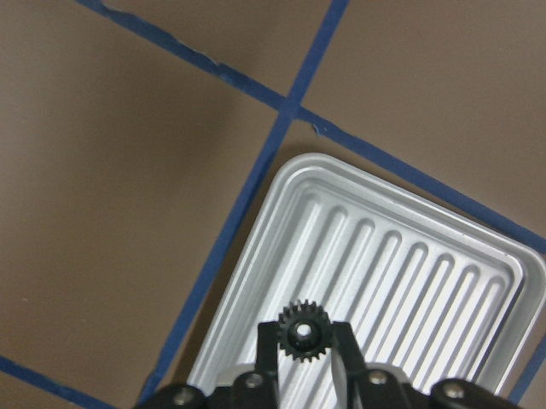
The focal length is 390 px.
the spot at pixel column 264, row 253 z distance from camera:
10.8 in.
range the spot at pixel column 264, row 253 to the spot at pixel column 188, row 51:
5.7 in.
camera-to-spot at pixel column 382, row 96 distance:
10.6 in.
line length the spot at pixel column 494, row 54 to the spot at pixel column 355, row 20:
3.9 in.
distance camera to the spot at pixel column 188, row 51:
10.3 in.
